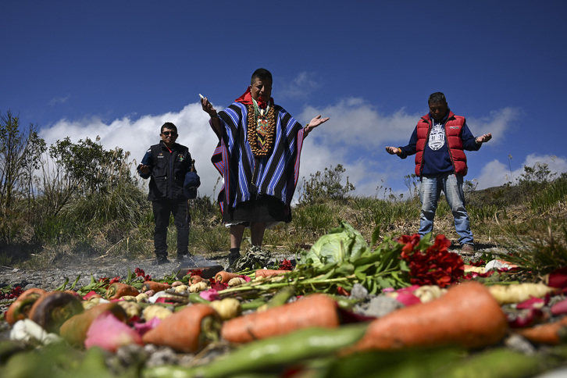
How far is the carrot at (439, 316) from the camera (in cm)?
91.9
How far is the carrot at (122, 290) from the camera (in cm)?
217.0
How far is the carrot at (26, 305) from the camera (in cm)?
153.8
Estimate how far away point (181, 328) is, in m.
1.107
